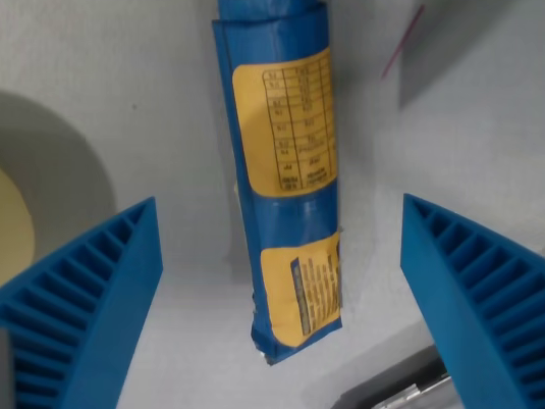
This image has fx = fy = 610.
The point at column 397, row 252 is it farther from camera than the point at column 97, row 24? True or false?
true
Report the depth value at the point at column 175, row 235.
26.6 centimetres
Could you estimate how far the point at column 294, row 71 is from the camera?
20.3 centimetres
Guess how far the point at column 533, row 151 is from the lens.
24.6 centimetres
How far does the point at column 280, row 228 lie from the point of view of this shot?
23.2 centimetres
